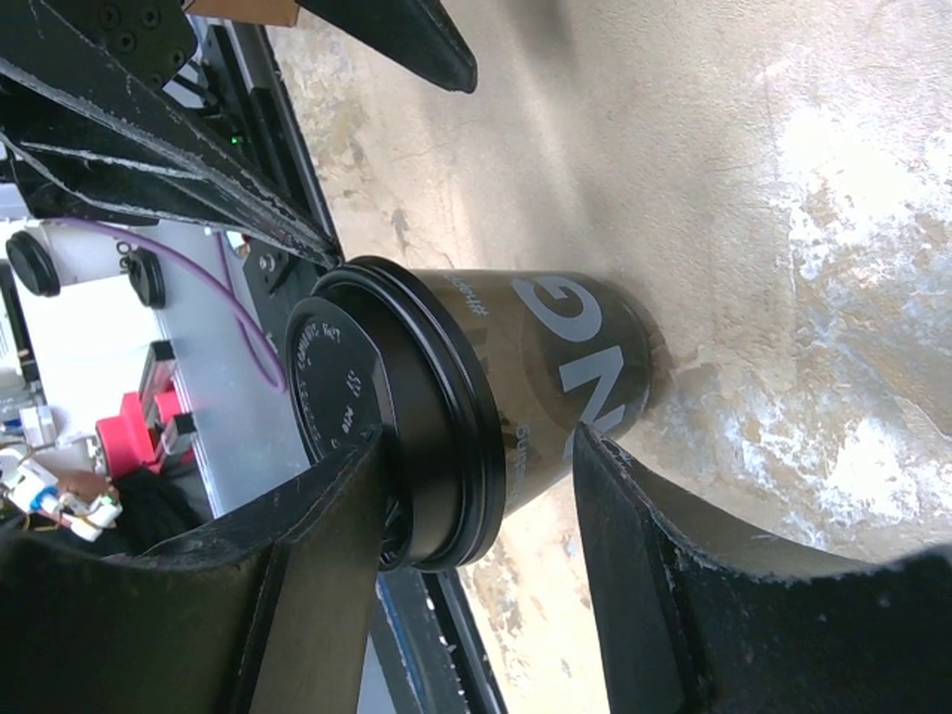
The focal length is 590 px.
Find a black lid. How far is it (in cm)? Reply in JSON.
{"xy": [31, 261], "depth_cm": 73.9}
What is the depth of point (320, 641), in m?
0.085
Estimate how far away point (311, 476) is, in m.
0.106
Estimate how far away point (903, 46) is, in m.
0.133
